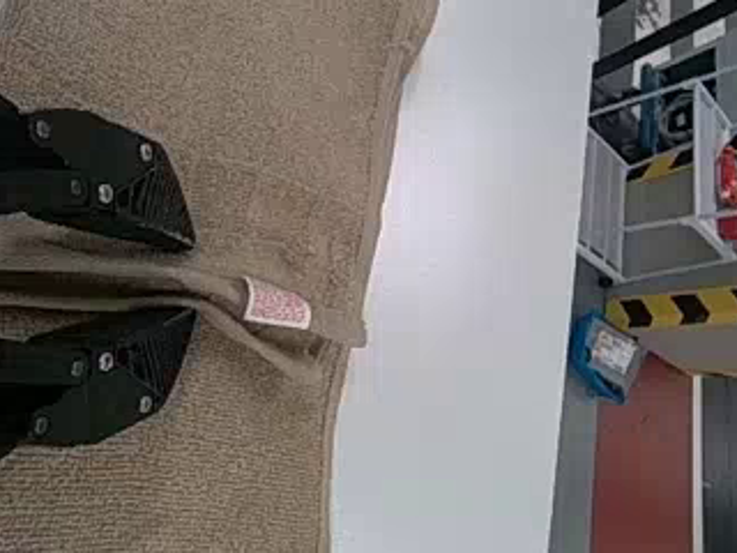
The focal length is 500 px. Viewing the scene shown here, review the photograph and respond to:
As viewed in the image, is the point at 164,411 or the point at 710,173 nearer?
the point at 164,411

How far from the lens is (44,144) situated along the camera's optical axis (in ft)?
0.422

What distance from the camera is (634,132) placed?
2341 millimetres

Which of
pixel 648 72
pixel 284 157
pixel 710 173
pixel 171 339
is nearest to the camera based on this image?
pixel 171 339

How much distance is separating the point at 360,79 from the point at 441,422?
0.197 meters

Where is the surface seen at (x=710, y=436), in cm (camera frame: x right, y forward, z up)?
(169.6, 247.6, -79.5)

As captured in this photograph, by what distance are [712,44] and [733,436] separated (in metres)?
1.973

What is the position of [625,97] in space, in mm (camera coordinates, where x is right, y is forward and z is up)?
(1175, 2282, 818)

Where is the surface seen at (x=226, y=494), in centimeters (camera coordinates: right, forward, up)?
(-5.7, 20.0, -8.8)

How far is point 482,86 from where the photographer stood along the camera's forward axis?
0.360m

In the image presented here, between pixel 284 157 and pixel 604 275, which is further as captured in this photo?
pixel 604 275

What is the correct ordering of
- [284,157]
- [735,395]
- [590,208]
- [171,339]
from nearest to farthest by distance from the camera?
[171,339] < [284,157] < [590,208] < [735,395]

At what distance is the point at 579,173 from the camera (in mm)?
421

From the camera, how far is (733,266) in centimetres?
166.8

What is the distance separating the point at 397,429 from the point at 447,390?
4.4cm

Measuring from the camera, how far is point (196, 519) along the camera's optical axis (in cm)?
19.1

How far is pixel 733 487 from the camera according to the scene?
8.371 feet

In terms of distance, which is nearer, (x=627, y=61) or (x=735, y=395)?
(x=627, y=61)

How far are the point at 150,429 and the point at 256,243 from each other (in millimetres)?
87

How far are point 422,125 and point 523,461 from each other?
0.743 ft

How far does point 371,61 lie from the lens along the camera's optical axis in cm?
27.8

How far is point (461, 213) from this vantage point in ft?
1.065

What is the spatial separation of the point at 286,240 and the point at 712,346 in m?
2.234
